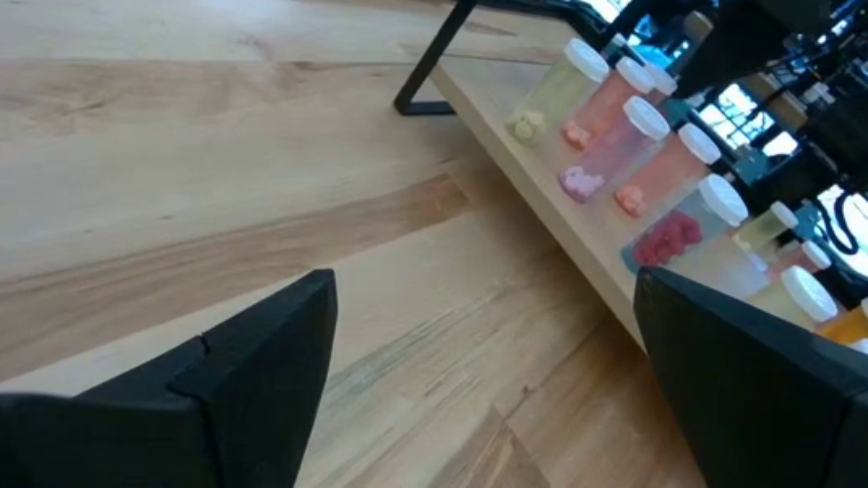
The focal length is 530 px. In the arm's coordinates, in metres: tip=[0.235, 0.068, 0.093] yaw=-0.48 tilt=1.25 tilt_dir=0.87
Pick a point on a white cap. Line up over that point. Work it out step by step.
White cap: pixel (719, 195)
Where the gripper would land: (285, 463)
Offset right in the image ≈ 0.149 m
Offset up in the image ≈ 0.121 m
Image right, in the arm's axes = (cos(yaw), sin(yaw)) = (cos(-0.48), sin(-0.48)) = (0.887, -0.462)
Image up, in the arm's axes = (-sin(yaw), cos(yaw)) = (0.462, 0.887)
Move = offset right × image right + offset up × image up = 0.149 × (0.887, -0.462) + 0.121 × (0.462, 0.887) = (0.188, 0.038) m
Target = tip + move = (0.235, 0.068) + (0.188, 0.038) = (0.423, 0.106) m
Distance to move = √(0.188² + 0.038²) = 0.192 m
Already lined up (within 0.02 m)? 0.192 ≥ 0.02, so no
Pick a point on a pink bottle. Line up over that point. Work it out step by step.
Pink bottle: pixel (601, 169)
Where the gripper would land: (285, 463)
Offset right in the image ≈ 0.121 m
Offset up in the image ≈ 0.162 m
Image right, in the arm's axes = (cos(yaw), sin(yaw)) = (cos(-0.48), sin(-0.48)) = (0.887, -0.462)
Image up, in the arm's axes = (-sin(yaw), cos(yaw)) = (0.462, 0.887)
Move = offset right × image right + offset up × image up = 0.121 × (0.887, -0.462) + 0.162 × (0.462, 0.887) = (0.182, 0.088) m
Target = tip + move = (0.235, 0.068) + (0.182, 0.088) = (0.417, 0.156) m
Distance to move = √(0.182² + 0.088²) = 0.202 m
Already lined up (within 0.02 m)? 0.202 ≥ 0.02, so no
